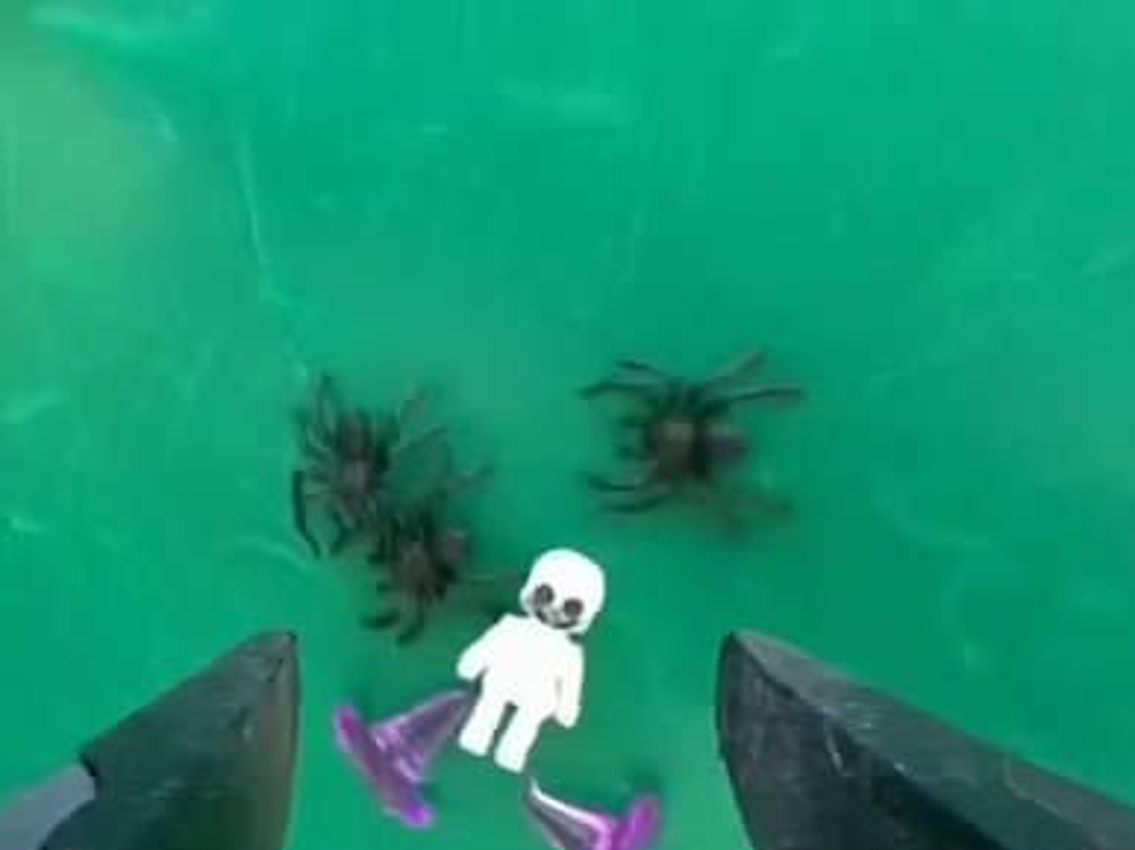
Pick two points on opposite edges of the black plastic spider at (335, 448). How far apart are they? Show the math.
True size ≈ 2.1 cm
Edge pixels: (292, 417), (385, 484)
Apparent size = √((385 - 292)² + (484 - 417)²) = 115 px
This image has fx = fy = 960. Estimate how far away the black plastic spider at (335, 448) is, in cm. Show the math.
Distance from the camera = focal length · true size / apparent size = 960 · 2.1 / 115 = 17.5 cm
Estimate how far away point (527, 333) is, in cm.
15.5
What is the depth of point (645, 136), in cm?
14.6
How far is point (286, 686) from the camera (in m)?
0.097
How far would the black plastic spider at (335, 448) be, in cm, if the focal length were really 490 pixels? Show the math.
Distance from the camera = focal length · true size / apparent size = 490 · 2.1 / 115 = 8.9 cm
